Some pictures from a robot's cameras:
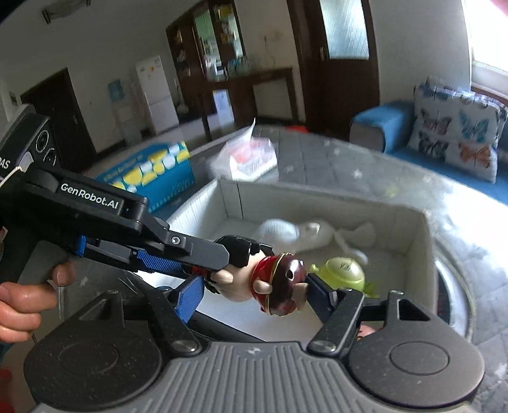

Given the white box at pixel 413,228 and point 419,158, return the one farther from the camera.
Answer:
point 419,158
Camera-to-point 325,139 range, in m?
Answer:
about 0.576 m
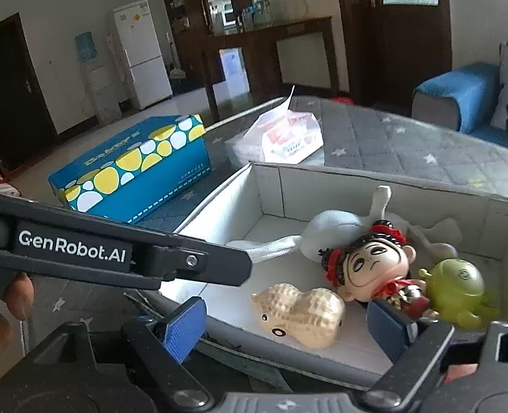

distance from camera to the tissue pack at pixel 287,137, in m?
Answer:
about 0.460 m
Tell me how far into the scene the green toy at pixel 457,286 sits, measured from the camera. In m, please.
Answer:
about 0.195 m
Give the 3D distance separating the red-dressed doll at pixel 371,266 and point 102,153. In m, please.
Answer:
about 0.414 m
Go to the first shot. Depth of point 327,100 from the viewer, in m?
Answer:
about 2.150 m
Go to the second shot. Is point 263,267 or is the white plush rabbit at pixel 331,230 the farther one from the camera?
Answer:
point 263,267
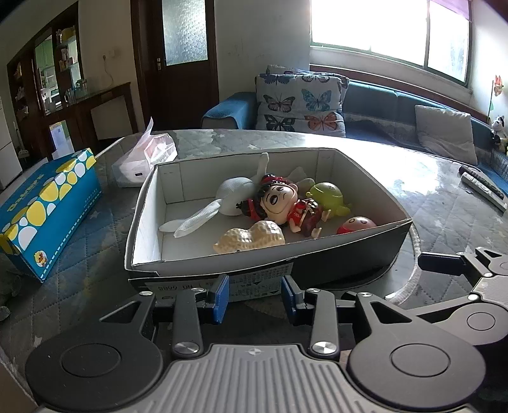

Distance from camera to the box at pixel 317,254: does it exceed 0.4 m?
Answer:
nope
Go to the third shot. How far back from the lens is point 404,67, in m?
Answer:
about 1.704 m
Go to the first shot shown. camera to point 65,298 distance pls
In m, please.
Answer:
about 0.293 m
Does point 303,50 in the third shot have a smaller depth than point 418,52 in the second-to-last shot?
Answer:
yep
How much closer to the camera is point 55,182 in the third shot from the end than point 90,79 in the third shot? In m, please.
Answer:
1.689 m
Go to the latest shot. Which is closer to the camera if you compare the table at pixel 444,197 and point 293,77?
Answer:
the table at pixel 444,197
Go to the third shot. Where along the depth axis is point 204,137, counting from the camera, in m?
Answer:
about 0.578 m
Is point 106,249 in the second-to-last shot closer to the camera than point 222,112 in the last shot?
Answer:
yep
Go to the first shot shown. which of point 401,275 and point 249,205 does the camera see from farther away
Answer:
point 249,205
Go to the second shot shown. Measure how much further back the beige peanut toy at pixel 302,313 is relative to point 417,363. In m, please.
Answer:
about 0.155 m
